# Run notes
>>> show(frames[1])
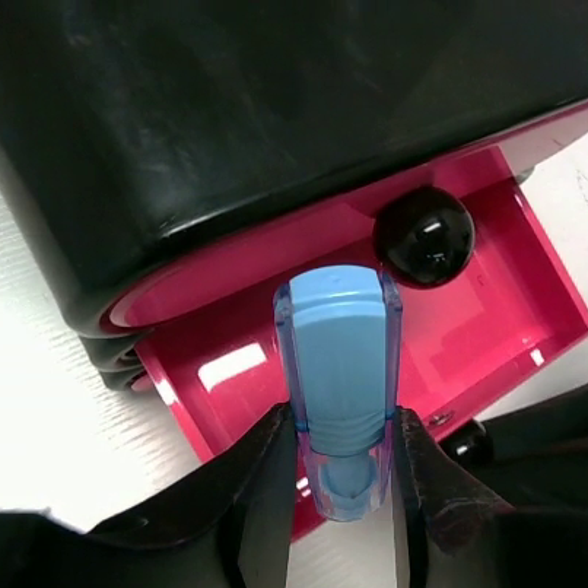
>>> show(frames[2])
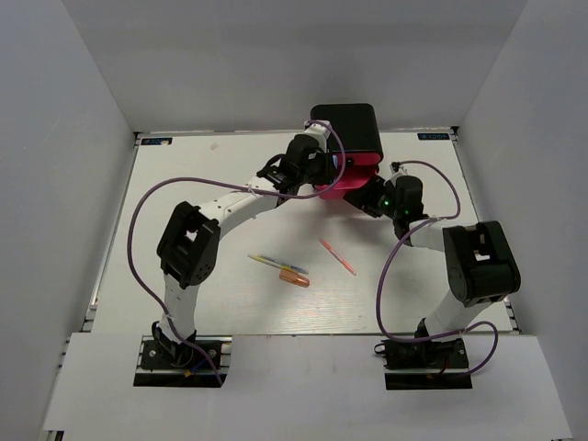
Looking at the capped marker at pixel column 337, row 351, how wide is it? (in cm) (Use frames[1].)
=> 2.5 cm wide.
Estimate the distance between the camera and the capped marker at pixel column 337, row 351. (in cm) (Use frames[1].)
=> The camera is 12.1 cm from the capped marker at pixel column 337, row 351.
